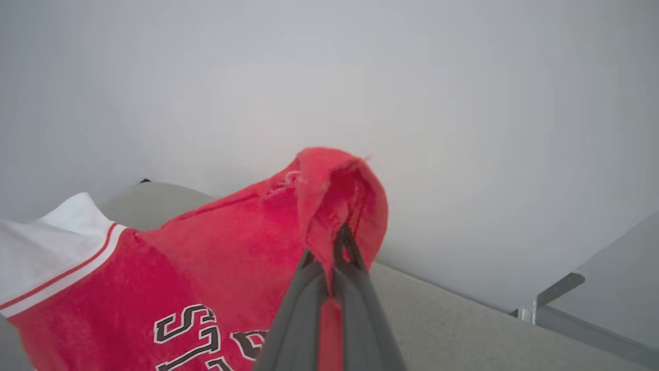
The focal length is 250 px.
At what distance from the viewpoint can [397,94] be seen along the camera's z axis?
33.9 cm

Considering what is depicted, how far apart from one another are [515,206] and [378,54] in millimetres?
291

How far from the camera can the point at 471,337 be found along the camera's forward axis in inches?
11.86

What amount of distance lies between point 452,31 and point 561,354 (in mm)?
389

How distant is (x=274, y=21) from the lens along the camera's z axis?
0.343m

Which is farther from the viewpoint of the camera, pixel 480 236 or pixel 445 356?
pixel 480 236

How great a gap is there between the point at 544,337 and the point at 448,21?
15.19 inches

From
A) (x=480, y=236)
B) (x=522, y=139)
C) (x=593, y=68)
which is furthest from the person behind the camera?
(x=480, y=236)

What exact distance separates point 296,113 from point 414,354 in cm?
39.0

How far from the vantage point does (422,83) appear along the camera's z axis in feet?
1.037

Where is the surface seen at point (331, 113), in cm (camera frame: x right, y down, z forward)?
(0.0, -14.6, 40.2)

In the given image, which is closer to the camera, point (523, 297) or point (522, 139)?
point (522, 139)

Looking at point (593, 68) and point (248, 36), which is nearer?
point (593, 68)

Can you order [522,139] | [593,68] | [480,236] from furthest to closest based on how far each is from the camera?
[480,236] > [522,139] > [593,68]

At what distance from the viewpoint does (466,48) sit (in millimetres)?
273

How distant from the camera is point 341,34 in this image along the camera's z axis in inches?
12.61

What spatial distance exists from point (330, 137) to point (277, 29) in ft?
0.563

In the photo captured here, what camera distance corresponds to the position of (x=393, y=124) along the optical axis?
1.213 feet

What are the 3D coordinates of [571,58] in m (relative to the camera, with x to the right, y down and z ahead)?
(0.238, -0.146, 0.238)

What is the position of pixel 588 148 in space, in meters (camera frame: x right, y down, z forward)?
(0.296, -0.066, 0.279)

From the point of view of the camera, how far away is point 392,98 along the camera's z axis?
0.345 m

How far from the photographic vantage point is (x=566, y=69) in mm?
245

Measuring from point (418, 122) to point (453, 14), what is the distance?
0.126m
